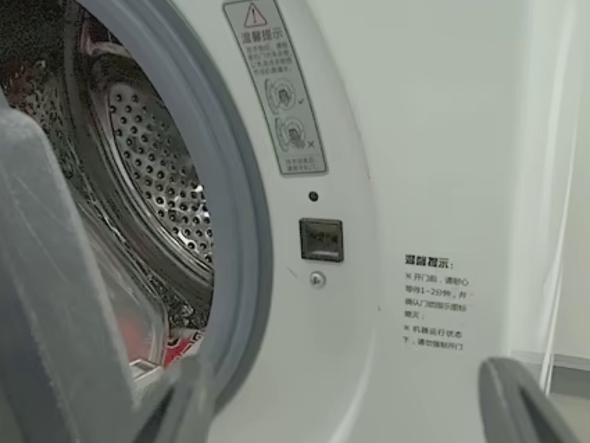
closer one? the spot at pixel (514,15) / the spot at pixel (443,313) The spot at pixel (514,15) is nearer.
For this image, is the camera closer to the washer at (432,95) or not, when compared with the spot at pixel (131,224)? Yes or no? Yes.
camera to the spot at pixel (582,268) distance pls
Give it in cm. 80.2cm from the camera.
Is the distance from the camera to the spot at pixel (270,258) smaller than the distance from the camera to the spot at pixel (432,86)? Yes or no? No.
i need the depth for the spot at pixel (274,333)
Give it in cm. About 33.2cm.
